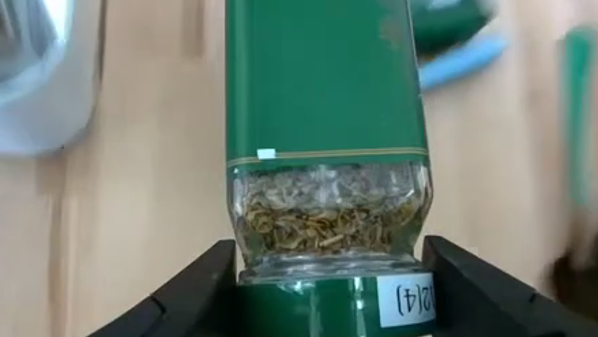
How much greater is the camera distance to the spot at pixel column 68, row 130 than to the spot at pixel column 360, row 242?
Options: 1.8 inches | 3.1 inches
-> 3.1 inches
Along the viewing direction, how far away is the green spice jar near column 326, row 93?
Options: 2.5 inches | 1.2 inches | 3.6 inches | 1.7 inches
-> 3.6 inches
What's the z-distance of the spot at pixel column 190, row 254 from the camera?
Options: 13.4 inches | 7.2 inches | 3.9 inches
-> 7.2 inches
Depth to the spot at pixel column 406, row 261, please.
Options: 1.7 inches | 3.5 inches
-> 3.5 inches
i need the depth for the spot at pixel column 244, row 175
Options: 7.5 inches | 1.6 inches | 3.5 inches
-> 3.5 inches
